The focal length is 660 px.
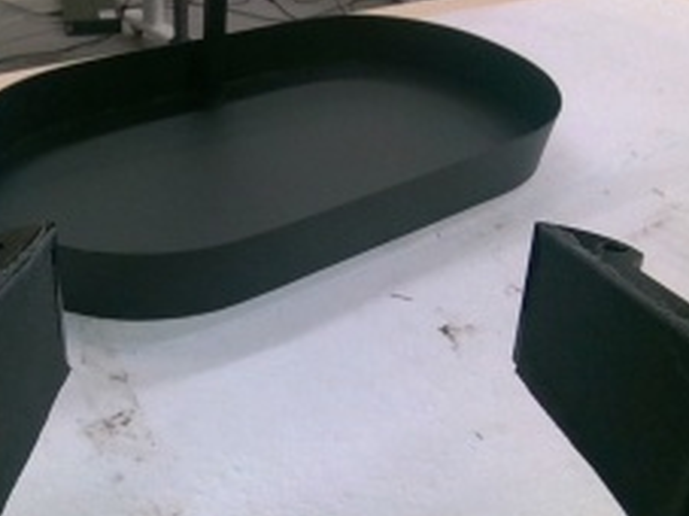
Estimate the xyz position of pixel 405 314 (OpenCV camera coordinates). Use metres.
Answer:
(0.021, 0.021, 0.249)

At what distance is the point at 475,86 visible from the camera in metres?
0.395

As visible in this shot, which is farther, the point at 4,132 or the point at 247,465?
the point at 4,132

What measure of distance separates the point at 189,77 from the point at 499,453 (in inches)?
9.44

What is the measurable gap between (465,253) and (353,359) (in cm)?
8.7

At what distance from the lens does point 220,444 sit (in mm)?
186

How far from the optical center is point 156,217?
0.267 m

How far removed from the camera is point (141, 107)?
32.7 cm

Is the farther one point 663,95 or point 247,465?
point 663,95

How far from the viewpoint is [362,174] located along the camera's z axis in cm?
31.9

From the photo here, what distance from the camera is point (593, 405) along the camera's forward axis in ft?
0.310

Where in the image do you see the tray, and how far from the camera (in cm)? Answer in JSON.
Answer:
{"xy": [259, 259], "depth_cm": 23.0}

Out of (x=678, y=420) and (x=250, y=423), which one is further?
(x=250, y=423)

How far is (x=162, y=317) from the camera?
0.223m

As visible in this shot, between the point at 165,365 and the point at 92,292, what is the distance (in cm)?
3.5

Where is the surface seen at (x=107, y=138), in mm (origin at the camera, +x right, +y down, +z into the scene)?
(-116, -59, 307)

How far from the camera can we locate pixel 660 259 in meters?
0.310

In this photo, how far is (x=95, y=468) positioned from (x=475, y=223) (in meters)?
0.200
